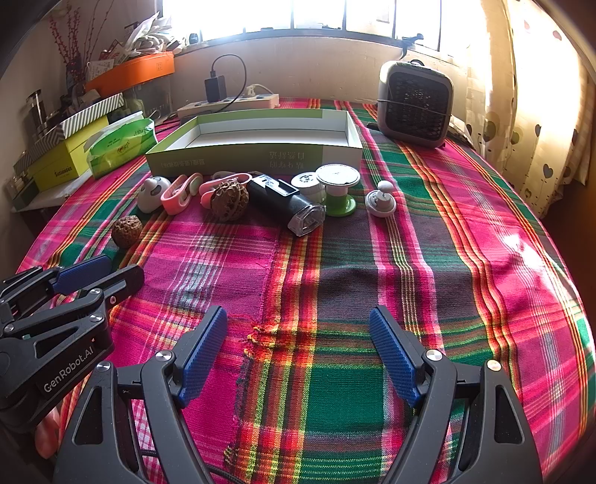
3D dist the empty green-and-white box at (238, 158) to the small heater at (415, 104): 26.7 cm
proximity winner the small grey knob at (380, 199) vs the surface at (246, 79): the small grey knob at (380, 199)
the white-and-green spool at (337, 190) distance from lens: 16.4 cm
